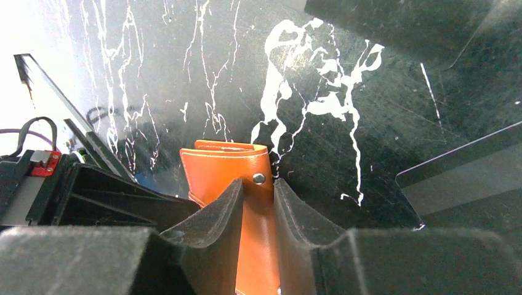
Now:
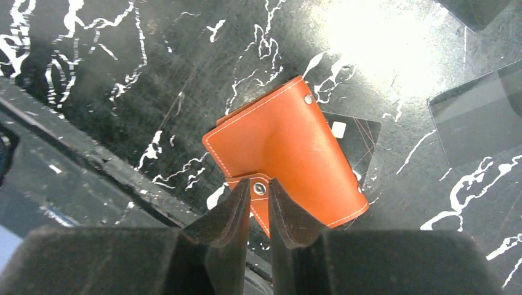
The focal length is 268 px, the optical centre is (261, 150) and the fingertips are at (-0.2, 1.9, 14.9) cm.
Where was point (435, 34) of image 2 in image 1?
[375, 81]
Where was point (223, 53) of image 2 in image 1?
[193, 130]
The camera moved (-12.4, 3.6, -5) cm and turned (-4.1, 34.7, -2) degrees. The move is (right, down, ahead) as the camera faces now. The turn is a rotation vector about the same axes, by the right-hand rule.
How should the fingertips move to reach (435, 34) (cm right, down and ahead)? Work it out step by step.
Match in image 1: (375, 81)
Lens distortion: small
With the camera's turn undone = (375, 81) rotated by (4.1, -34.7, 2) degrees = (209, 66)
Disparity in x = 209 - 435 = -226 px
Pixels from centre = 209 - 261 = -52 px
Depth = (focal length * move right - pixels from centre * move ahead) / disparity = (268 * (-12.4) - (-52) * (-5)) / (-226) = (-3323.2 - 260) / (-226) = -3583.2 / (-226) = 15.9 cm
Right of the camera: about 10.5 cm
Down from the camera: about -7.0 cm
From the fingertips = (right, down, depth) - fingertips = (10.5, -7.0, 15.9) - (-0.2, 1.9, 14.9) = (10.7, -8.9, 1.0) cm
Would the fingertips close on that exact spot? no
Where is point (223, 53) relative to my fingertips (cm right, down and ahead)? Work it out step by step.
Match in image 1: (193, 130)
Lens distortion: small
With the camera's turn undone = (193, 130) rotated by (4.1, -34.7, 2) degrees = (-47, 88)
Disparity in x = -47 - 223 = -270 px
Pixels from centre = -47 - 261 = -308 px
Depth = (focal length * move right - pixels from centre * move ahead) / disparity = (268 * (-12.4) - (-308) * (-5)) / (-270) = (-3323.2 - 1540) / (-270) = -4863.2 / (-270) = 18.0 cm
Right of the camera = (x - centre x) * depth / focal length = (223 - 261) * 18.0 / 268 = -2.6 cm
Down from the camera = (y - centre y) * depth / focal length = (53 - 150) * 18.0 / 268 = -6.5 cm
From the fingertips = (right, down, depth) - fingertips = (-2.6, -6.5, 18.0) - (-0.2, 1.9, 14.9) = (-2.4, -8.4, 3.1) cm
Would the fingertips close on that exact spot? no
